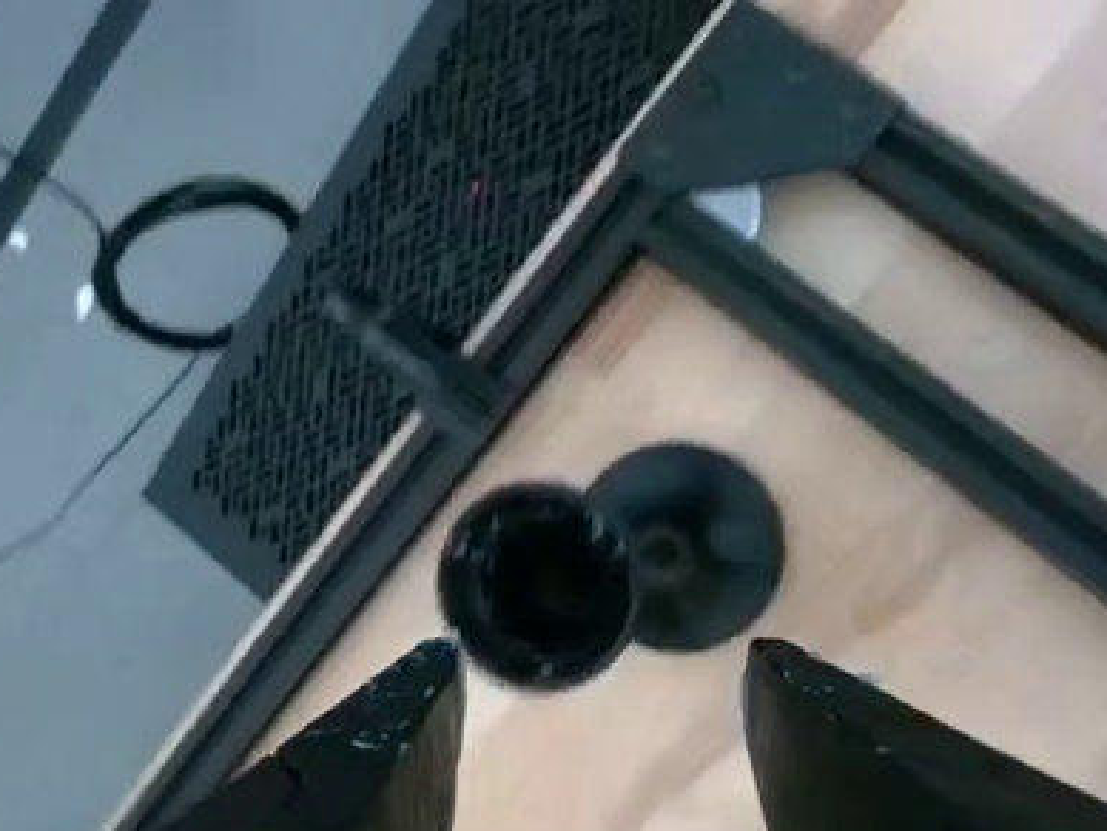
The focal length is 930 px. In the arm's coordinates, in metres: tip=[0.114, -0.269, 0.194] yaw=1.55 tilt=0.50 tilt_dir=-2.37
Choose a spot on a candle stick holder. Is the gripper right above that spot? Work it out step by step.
Candle stick holder: at (607, 570)
Spot straight below the gripper: (769, 570)
Error right in the image ≈ -0.009 m
Error up in the image ≈ 0.010 m
Image right, in the arm's axes = (cos(yaw), sin(yaw)) = (cos(1.55), sin(1.55)) = (0.021, 1.000)
Image up, in the arm's axes = (-sin(yaw), cos(yaw)) = (-1.000, 0.021)
Move = error right · image right + error up · image up = -0.009 · (0.021, 1.000) + 0.010 · (-1.000, 0.021) = (-0.010, -0.009) m
Goal = tip + move = (0.114, -0.269) + (-0.010, -0.009) = (0.104, -0.278) m
Length of the move = √((-0.010)² + (-0.009)²) = 0.013 m
Lined up (within 0.02 m)? 0.013 < 0.02, so yes
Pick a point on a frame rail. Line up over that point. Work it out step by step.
Frame rail: at (1079, 286)
Spot straight below the gripper: (769, 570)
Error right in the image ≈ 0.084 m
Error up in the image ≈ 0.083 m
Image right, in the arm's axes = (cos(yaw), sin(yaw)) = (cos(1.55), sin(1.55)) = (0.021, 1.000)
Image up, in the arm's axes = (-sin(yaw), cos(yaw)) = (-1.000, 0.021)
Move = error right · image right + error up · image up = 0.084 · (0.021, 1.000) + 0.083 · (-1.000, 0.021) = (-0.081, 0.086) m
Goal = tip + move = (0.114, -0.269) + (-0.081, 0.086) = (0.033, -0.183) m
Length of the move = √((-0.081)² + 0.086²) = 0.118 m
Lined up to begin with (within 0.02 m)? 0.118 ≥ 0.02, so no
